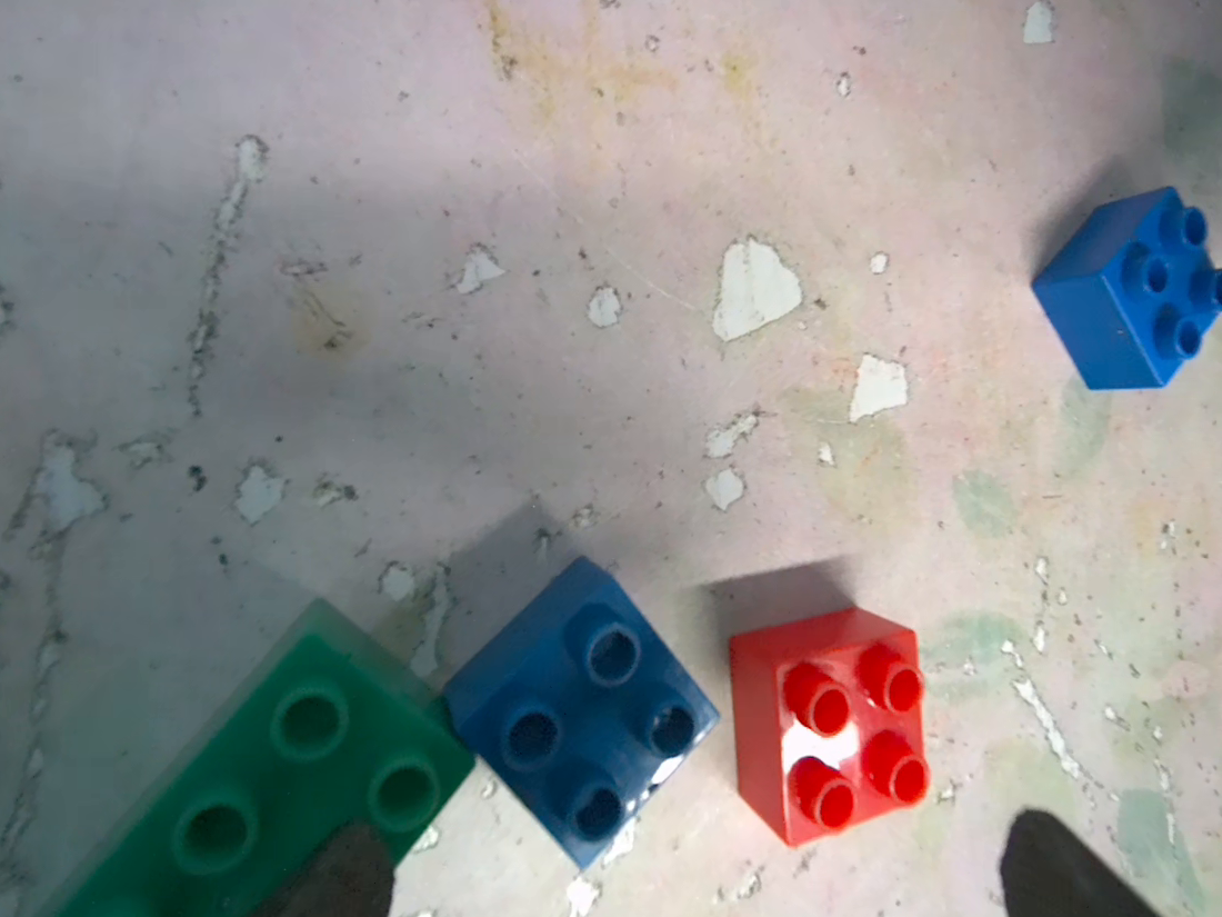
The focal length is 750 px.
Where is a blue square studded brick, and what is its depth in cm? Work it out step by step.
Pixel: (1135, 295)
Edges: (1095, 210), (1181, 364)
Size in the image = √((1181 − 1095)² + (364 − 210)²) = 176 px
Physical size ≈ 3.9 cm
Depth = focal length × physical size / size in the image = 750 × 3.9 / 176 = 16.6 cm
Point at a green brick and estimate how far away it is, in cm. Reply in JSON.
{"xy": [329, 745], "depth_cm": 9.9}
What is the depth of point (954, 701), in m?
0.169
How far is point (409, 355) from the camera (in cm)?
12.3
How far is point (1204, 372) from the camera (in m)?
0.202
